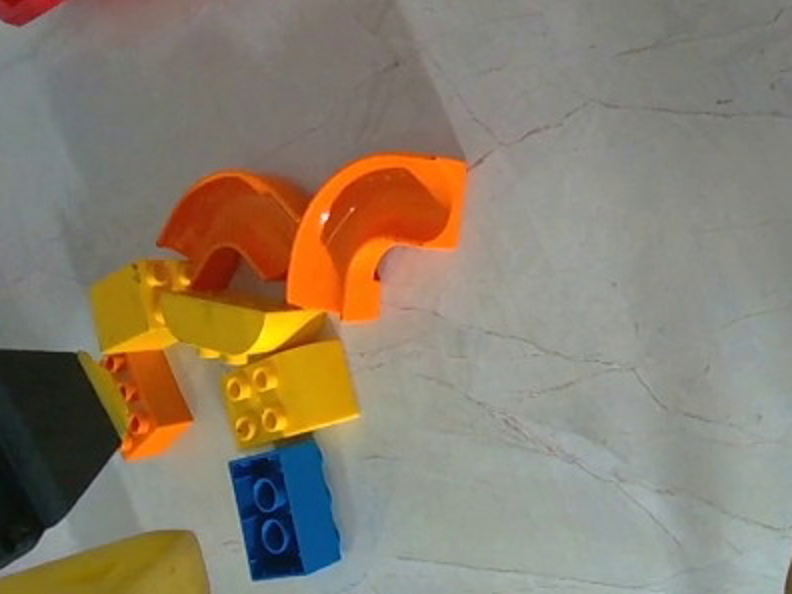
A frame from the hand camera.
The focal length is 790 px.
Were the photo printed and hung upside down on a wall, which of the blue brick at pixel column 281, row 487 or the orange arch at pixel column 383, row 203 would be seen nearer the floor?
The orange arch.
If the photo were a map with north at the top, would the orange arch be north of the blue brick at pixel column 281, row 487?
Yes.
